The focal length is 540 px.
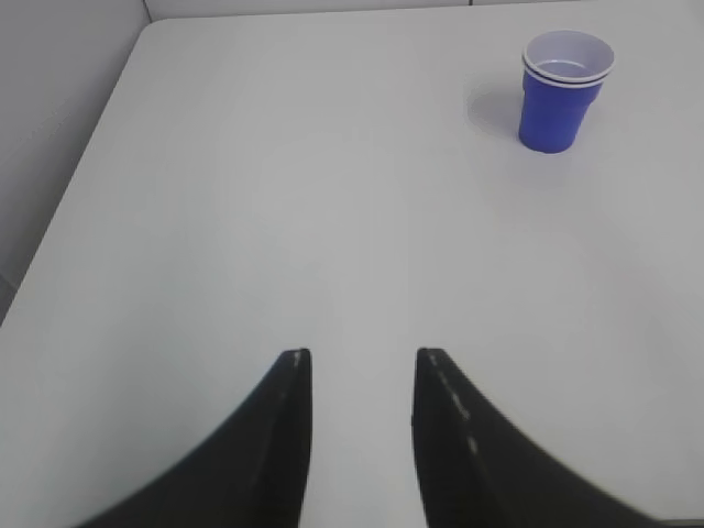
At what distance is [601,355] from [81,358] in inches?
14.30

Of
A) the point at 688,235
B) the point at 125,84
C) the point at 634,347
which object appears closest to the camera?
the point at 634,347

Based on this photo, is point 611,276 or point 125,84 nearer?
point 611,276

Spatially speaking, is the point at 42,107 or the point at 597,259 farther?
the point at 42,107

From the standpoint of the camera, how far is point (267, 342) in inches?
15.38

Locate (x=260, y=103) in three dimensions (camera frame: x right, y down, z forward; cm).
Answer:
(-9.6, -14.9, 56.7)

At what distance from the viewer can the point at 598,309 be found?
1.292ft

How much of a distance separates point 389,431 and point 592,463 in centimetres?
12.2

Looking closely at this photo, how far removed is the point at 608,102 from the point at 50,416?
0.548 metres

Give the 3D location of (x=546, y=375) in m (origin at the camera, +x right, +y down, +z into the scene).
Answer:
(0.130, 0.087, 0.364)

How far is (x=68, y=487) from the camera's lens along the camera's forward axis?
0.335m

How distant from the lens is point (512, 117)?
53.2 centimetres

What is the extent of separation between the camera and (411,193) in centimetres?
47.6

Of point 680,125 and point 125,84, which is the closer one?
point 680,125

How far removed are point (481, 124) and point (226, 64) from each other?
0.294 meters

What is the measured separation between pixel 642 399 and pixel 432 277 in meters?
0.160

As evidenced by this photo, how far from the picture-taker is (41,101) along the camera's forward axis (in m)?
0.512

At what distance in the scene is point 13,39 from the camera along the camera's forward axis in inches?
18.70

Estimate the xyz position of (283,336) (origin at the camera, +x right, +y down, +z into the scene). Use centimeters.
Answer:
(-5.0, 6.5, 39.3)

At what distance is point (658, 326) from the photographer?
0.383 meters

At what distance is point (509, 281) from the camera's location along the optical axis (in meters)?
0.414

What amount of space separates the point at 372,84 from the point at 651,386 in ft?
1.268

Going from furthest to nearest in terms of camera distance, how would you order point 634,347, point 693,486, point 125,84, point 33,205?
1. point 125,84
2. point 33,205
3. point 634,347
4. point 693,486
